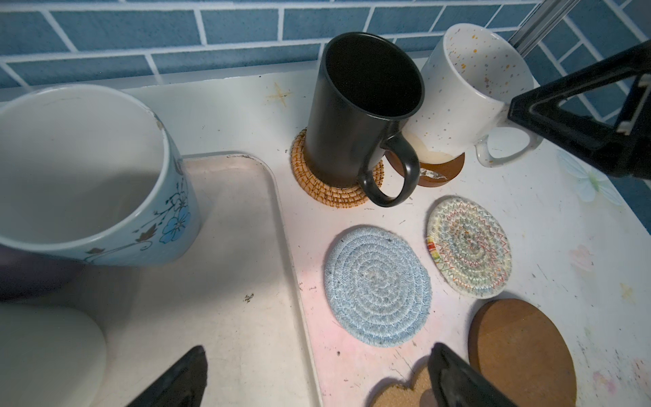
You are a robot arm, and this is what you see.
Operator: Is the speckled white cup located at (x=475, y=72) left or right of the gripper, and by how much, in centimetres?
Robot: right 17.2 cm
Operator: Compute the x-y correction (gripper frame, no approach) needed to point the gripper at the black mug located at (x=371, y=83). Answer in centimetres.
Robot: right 5.4 cm / up 10.0 cm
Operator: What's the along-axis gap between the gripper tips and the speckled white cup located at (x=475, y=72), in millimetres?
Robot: 219 mm
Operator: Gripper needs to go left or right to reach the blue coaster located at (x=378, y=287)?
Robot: right
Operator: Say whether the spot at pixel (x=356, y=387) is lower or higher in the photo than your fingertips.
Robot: lower
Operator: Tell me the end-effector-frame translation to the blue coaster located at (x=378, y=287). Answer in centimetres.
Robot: right 6.2 cm / down 6.4 cm / forward 10.9 cm
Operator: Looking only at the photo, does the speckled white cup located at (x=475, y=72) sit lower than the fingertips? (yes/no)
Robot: no
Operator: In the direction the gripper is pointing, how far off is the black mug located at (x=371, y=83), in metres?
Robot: 0.183 m
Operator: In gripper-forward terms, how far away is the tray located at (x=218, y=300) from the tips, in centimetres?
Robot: 8.5 cm
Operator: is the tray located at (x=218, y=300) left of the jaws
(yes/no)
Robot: yes
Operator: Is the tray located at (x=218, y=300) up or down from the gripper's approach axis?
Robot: down
